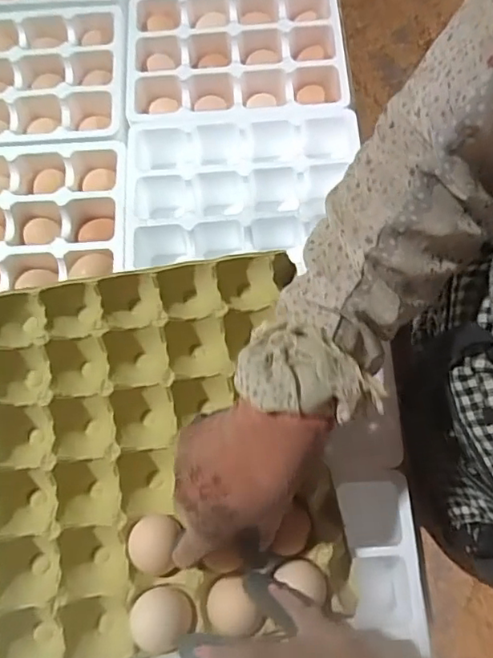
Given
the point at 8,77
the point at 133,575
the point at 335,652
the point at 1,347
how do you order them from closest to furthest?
the point at 335,652
the point at 133,575
the point at 1,347
the point at 8,77

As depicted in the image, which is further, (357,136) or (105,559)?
(357,136)

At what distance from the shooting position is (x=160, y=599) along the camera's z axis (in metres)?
0.42

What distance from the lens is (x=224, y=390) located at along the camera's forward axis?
486mm

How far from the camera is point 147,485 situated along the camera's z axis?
478 millimetres

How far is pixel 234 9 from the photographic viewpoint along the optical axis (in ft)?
2.25

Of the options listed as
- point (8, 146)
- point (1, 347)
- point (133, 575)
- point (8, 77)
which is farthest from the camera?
point (8, 77)

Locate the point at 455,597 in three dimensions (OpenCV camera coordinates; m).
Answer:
(0.445, 0.568, 1.203)

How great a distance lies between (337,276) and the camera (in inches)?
13.66

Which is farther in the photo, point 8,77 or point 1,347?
point 8,77

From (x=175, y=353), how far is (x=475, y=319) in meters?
0.25

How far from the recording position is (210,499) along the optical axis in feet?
1.15

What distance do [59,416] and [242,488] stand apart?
194 mm

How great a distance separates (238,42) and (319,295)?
0.45m

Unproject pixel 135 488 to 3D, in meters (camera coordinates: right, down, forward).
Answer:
(-0.093, 0.133, 0.476)

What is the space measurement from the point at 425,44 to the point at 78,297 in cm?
188.0

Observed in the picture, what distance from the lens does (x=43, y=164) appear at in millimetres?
606

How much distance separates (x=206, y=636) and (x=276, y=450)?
0.493 ft

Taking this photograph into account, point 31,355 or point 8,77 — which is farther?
point 8,77

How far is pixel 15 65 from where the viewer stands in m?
0.65

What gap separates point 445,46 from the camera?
299 millimetres

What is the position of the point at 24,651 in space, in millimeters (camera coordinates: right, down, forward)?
(-166, 241, 431)

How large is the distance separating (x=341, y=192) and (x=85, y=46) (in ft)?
1.50
